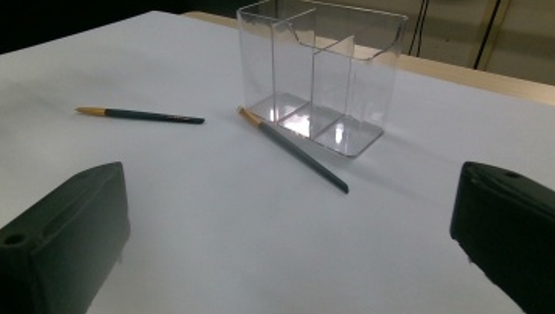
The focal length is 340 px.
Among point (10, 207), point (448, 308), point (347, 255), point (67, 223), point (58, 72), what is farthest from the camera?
point (58, 72)

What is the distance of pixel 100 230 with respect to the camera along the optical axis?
72 millimetres

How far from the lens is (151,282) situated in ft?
0.636

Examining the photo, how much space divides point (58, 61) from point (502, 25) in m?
1.419

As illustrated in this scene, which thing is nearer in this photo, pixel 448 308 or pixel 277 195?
pixel 448 308

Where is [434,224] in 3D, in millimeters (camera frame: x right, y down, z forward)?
(102, 44, 225)

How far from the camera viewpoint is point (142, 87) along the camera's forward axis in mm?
397

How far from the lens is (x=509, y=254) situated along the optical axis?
0.073m

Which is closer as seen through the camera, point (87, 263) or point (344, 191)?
point (87, 263)

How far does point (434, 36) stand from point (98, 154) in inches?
56.91

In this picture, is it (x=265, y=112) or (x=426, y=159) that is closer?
(x=426, y=159)

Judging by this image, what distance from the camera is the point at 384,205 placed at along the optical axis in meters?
0.239

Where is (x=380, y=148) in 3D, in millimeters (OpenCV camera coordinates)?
(87, -7, 292)

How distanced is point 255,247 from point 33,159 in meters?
0.227

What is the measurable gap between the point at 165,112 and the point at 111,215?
291 mm

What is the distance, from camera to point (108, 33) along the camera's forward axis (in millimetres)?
576

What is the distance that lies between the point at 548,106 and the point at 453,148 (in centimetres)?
13.6

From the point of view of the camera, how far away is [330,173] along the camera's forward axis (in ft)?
0.855

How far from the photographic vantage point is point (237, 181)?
0.862 feet

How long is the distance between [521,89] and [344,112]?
0.279 meters

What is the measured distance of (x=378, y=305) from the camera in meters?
0.182

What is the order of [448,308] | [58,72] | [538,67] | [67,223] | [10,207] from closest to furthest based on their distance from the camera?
[67,223] < [448,308] < [10,207] < [58,72] < [538,67]

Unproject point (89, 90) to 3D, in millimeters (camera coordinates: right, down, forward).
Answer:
(-230, -81, 396)
